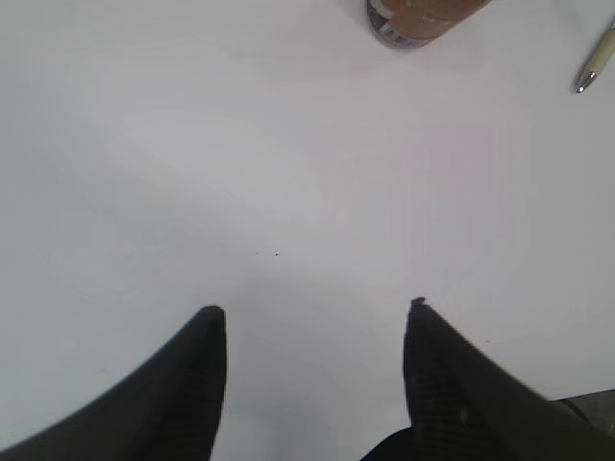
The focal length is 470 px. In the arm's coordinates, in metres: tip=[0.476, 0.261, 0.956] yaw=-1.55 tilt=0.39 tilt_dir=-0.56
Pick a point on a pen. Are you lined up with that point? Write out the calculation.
Pen: at (605, 50)
Spot straight below the gripper: (248, 251)
Gap right in the picture ~ 0.254 m
Gap up in the picture ~ 0.142 m
Picture right, in the arm's axes = (cos(yaw), sin(yaw)) = (cos(-1.55), sin(-1.55)) = (0.021, -1.000)
Picture up, in the arm's axes = (-sin(yaw), cos(yaw)) = (1.000, 0.021)
Move = gap right * picture right + gap up * picture up = 0.254 * (0.021, -1.000) + 0.142 * (1.000, 0.021) = (0.147, -0.251) m
New position = tip + move = (0.476, 0.261) + (0.147, -0.251) = (0.623, 0.010) m
Distance to move = sqrt(0.147**2 + (-0.251)**2) = 0.291 m
Lined up (within 0.02 m)? 0.291 >= 0.02, so no
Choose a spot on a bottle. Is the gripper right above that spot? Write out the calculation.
Bottle: at (405, 23)
Spot straight below the gripper: (248, 251)
Gap right in the picture ~ 0.085 m
Gap up in the picture ~ 0.134 m
Picture right, in the arm's axes = (cos(yaw), sin(yaw)) = (cos(-1.55), sin(-1.55)) = (0.021, -1.000)
Picture up, in the arm's axes = (-sin(yaw), cos(yaw)) = (1.000, 0.021)
Move = gap right * picture right + gap up * picture up = 0.085 * (0.021, -1.000) + 0.134 * (1.000, 0.021) = (0.136, -0.082) m
New position = tip + move = (0.476, 0.261) + (0.136, -0.082) = (0.612, 0.179) m
Distance to move = sqrt(0.136**2 + (-0.082)**2) = 0.159 m
Lined up (within 0.02 m)? 0.159 >= 0.02, so no
